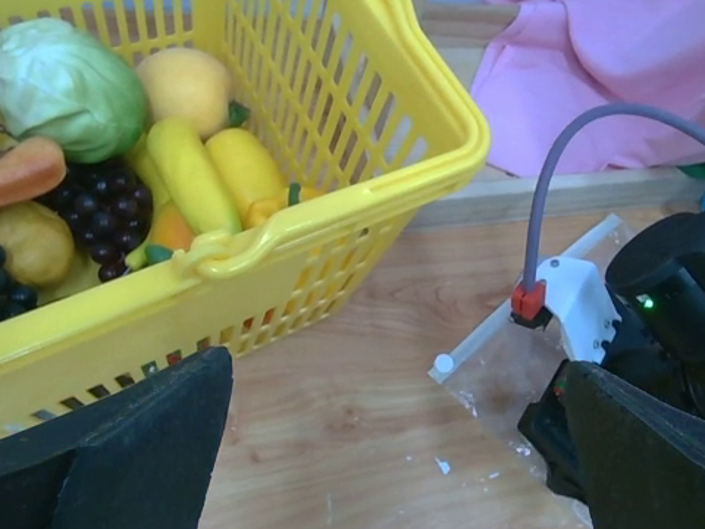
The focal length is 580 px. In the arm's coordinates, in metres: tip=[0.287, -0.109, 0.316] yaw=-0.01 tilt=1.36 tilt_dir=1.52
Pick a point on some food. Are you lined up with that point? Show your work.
Food: pixel (63, 90)
Going straight down, the gripper lands at: (303, 509)
Offset right in the image ≈ -0.187 m
Offset up in the image ≈ 0.225 m
Image right, in the arm's axes = (cos(yaw), sin(yaw)) = (cos(-0.01), sin(-0.01)) = (1.000, -0.010)
Image up, in the arm's axes = (-sin(yaw), cos(yaw)) = (0.010, 1.000)
Move = offset right × image right + offset up × image up = -0.187 × (1.000, -0.010) + 0.225 × (0.010, 1.000) = (-0.185, 0.227) m
Target = tip + move = (0.287, -0.109) + (-0.185, 0.227) = (0.102, 0.118) m
Distance to move = √((-0.185)² + 0.227²) = 0.293 m
Lined up (within 0.02 m)? 0.293 ≥ 0.02, so no
